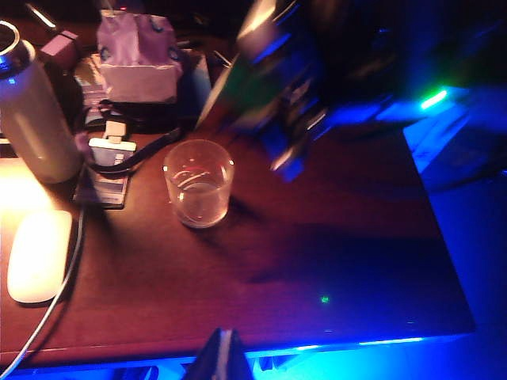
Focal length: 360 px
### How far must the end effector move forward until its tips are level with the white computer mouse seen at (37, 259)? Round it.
25 centimeters.

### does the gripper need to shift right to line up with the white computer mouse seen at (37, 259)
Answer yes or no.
No.

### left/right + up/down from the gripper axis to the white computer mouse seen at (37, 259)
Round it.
25 centimeters to the left; 19 centimeters down.

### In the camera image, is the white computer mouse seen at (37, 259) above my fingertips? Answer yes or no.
Yes.

